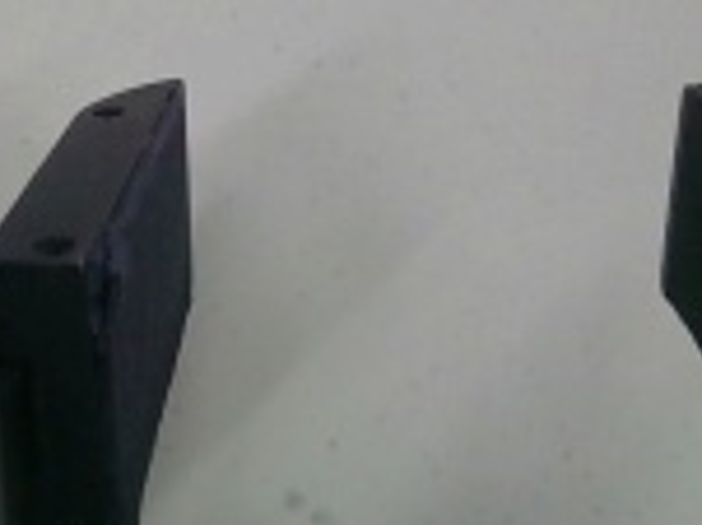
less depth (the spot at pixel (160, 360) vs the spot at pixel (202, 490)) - The spot at pixel (160, 360)
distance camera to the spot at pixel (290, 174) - 14.0 cm
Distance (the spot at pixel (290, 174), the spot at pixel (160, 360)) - 5.4 cm
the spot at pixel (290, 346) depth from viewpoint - 13.1 cm
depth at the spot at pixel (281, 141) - 14.1 cm
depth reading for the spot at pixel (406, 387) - 13.6 cm
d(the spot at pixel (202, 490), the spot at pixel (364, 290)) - 3.5 cm
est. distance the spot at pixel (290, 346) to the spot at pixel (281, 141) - 2.9 cm
